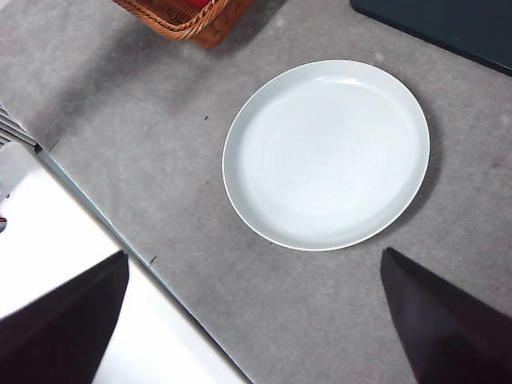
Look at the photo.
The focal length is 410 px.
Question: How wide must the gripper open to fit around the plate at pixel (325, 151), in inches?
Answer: 7.3

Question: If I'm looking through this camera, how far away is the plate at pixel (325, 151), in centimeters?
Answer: 38.1

